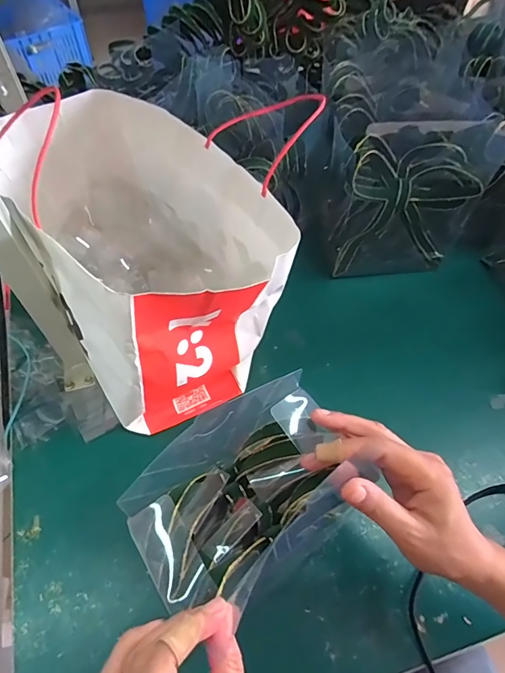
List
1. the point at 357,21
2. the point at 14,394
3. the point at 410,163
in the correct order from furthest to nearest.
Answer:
the point at 357,21 > the point at 410,163 > the point at 14,394

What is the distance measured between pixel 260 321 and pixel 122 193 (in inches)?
12.79

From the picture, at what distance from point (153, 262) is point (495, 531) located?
0.526 m

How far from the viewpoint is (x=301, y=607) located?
425 mm

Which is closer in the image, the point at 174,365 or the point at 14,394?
the point at 174,365

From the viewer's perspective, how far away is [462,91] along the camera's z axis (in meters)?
0.643

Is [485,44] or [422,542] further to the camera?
[485,44]

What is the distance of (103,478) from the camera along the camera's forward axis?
496 millimetres

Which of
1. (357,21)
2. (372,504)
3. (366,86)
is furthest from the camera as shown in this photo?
(357,21)

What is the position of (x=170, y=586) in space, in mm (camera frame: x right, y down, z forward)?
(-57, 173, 293)

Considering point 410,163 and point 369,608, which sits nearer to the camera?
point 369,608

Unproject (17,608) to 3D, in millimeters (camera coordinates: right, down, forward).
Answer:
(-237, 274, 422)

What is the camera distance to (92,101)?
1.714ft

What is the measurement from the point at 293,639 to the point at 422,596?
13.9cm

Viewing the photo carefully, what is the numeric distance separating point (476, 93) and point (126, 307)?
56.5 cm

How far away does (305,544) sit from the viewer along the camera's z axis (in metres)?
0.453

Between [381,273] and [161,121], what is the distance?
0.393 meters

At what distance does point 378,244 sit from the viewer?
2.243ft

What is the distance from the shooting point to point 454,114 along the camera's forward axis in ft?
2.034

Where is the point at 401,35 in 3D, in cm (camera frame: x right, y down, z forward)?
(30.3, -61.2, 89.4)

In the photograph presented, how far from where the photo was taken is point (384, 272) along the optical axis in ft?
2.266

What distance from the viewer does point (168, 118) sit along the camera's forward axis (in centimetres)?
50.0

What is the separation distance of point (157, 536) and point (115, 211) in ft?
1.628
